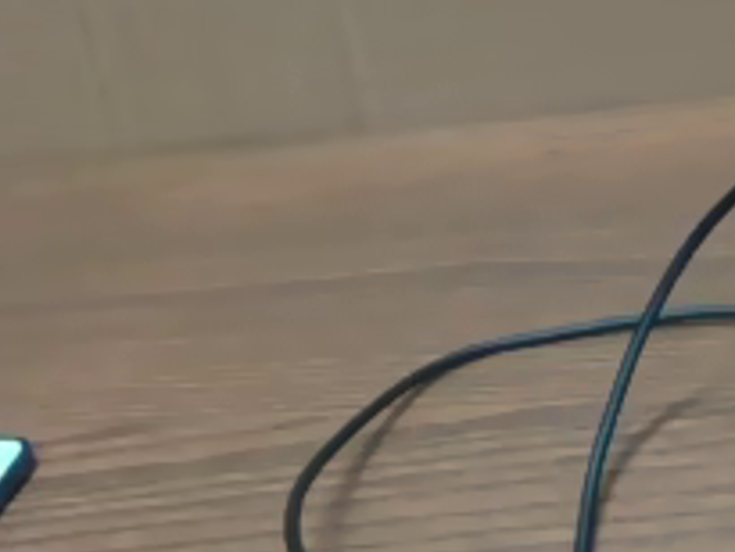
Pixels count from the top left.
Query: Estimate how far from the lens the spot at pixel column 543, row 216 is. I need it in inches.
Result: 21.2 inches from the camera.
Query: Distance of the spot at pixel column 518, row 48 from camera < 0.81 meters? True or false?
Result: True.
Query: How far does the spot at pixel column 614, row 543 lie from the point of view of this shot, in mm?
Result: Somewhere near 353 millimeters.
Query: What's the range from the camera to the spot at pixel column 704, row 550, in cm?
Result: Maybe 34.4 centimeters.
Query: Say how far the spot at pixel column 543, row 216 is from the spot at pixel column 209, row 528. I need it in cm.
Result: They're about 22.0 centimeters apart.
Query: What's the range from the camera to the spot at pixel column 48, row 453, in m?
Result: The spot at pixel column 48, row 453 sits about 0.460 meters away.
